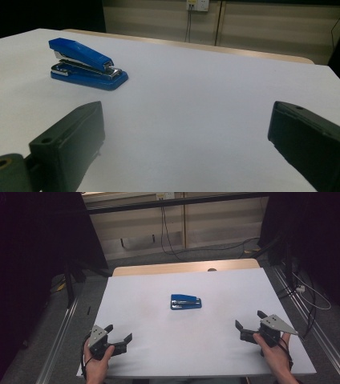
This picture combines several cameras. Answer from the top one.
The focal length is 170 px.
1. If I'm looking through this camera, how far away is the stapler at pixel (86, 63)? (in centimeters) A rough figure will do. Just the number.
27
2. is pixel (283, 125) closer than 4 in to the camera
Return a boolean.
True
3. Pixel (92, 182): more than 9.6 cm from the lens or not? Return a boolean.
True
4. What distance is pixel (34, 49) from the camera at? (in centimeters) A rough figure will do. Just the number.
42
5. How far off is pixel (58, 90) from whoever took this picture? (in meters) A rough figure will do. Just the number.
0.26
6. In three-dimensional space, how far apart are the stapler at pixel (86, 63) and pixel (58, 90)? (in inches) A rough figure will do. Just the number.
2
